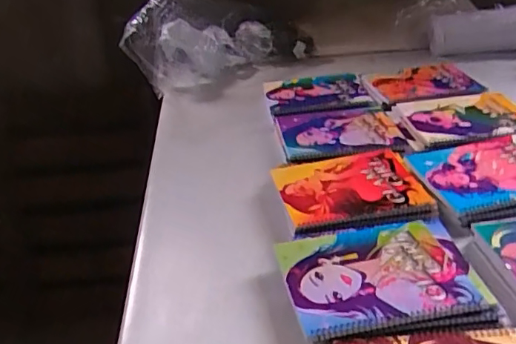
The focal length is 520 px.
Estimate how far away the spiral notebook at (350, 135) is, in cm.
89.7
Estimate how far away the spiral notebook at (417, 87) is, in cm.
103.9
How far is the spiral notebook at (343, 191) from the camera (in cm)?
74.5
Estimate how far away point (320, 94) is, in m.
1.03
